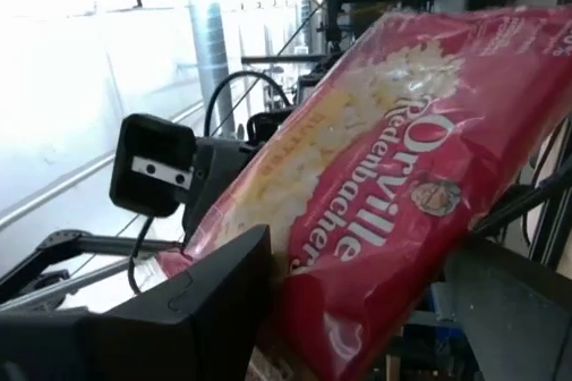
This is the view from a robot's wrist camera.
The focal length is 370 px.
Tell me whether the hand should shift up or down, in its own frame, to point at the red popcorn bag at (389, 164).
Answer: Up
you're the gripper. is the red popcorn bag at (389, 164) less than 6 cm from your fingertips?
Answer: Yes
